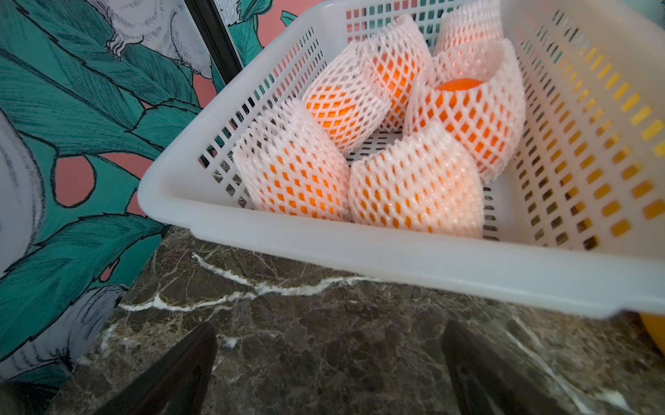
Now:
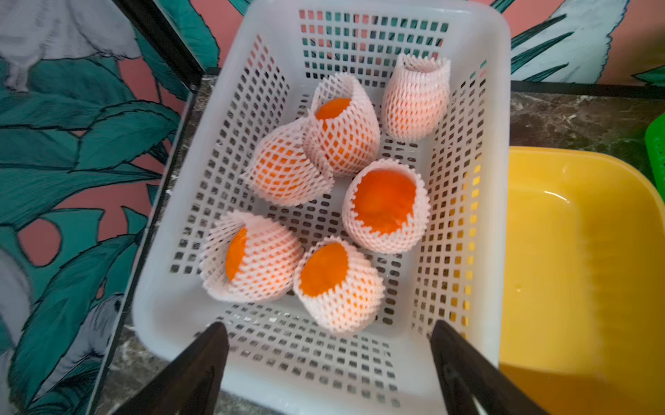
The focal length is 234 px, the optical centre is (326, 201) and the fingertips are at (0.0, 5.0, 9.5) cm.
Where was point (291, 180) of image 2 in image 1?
[342, 101]
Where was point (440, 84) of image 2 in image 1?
[497, 15]
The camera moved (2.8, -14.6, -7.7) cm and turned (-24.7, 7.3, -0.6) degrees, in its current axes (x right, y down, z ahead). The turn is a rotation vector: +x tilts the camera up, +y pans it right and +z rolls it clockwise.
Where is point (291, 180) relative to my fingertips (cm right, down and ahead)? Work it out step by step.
In image 1: (342, 101)
Lens distortion: small
Corrected for the turn = (342, 101) rotated by (24.7, -7.3, 0.6) degrees = (314, -57)
Shift in y = -57 - 180 = -237 px
Pixels from centre = -57 - 201 = -258 px
Depth = (focal length × move down - pixels from centre × move ahead) / shift = (234 × (-14.6) - (-258) × (-7.7)) / (-237) = (-3416.4 - 1986.6) / (-237) = -5403 / (-237) = 22.8 cm
Right of the camera = (x - centre x) × depth / focal length = (291 - 326) × 22.8 / 234 = -3.4 cm
Down from the camera = (y - centre y) × depth / focal length = (180 - 201) × 22.8 / 234 = -2.0 cm
Offset = (right, down, depth) - fingertips = (-3.4, -2.0, 22.8) - (0.0, 5.0, 9.5) = (-3.4, -7.0, 13.3) cm
If I closed now, would that point be between the fingertips? no
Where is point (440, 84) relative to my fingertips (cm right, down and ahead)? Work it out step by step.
In image 1: (497, 15)
Lens distortion: small
Corrected for the turn = (497, 15) rotated by (24.7, -7.3, 0.6) degrees = (550, -206)
Shift in y = -206 - 84 = -290 px
Pixels from centre = -206 - 201 = -407 px
Depth = (focal length × move down - pixels from centre × move ahead) / shift = (234 × (-14.6) - (-407) × (-7.7)) / (-290) = (-3416.4 - 3133.9) / (-290) = -6550.3 / (-290) = 22.6 cm
Right of the camera ≈ 11.0 cm
Down from the camera ≈ -10.7 cm
Offset = (right, down, depth) - fingertips = (11.0, -10.7, 22.6) - (0.0, 5.0, 9.5) = (11.0, -15.7, 13.1) cm
If I closed now, would that point be between the fingertips? no
